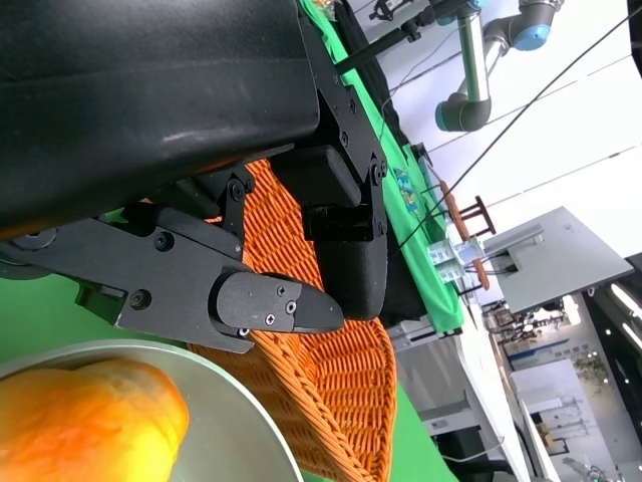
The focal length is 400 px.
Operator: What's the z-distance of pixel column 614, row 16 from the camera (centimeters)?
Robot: Its depth is about 158.4cm.
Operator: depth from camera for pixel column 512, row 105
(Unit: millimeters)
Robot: Looks like 1782mm.
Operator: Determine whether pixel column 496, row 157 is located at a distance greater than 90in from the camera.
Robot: nope
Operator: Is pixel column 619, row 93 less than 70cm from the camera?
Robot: nope
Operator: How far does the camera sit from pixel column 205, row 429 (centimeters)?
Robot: The camera is 19.9cm from pixel column 205, row 429.
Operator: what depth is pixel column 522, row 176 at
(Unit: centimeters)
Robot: The depth is 189.8cm.
